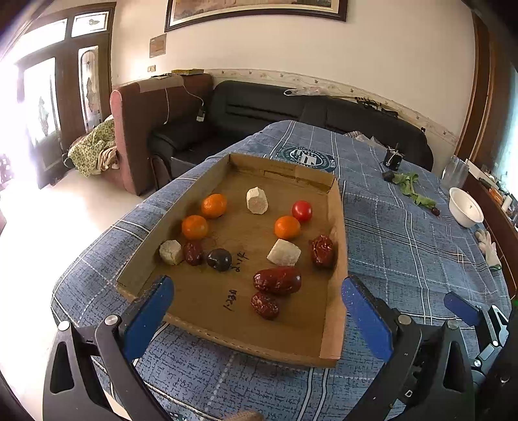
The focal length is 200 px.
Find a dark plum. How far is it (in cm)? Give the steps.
Location: (219, 259)
Edges: (208, 252), (231, 265)
Size in pixels = sqrt((231 - 208)**2 + (265 - 252)**2) = 26 px
Physical size ~ 2.7 cm
Distance from the camera = focal length * physical size / size in pixels = 200 * 2.7 / 26 = 20.8 cm
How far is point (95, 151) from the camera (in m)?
1.270
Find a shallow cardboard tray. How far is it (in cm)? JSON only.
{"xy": [338, 233], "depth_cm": 23.8}
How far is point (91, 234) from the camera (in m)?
1.085
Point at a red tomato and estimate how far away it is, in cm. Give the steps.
Location: (302, 210)
Edges: (294, 203), (311, 218)
Size in pixels = sqrt((311 - 294)**2 + (218 - 203)**2) = 23 px
Physical size ~ 3.2 cm
Distance from the camera = focal length * physical size / size in pixels = 200 * 3.2 / 23 = 27.8 cm
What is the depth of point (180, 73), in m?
1.223
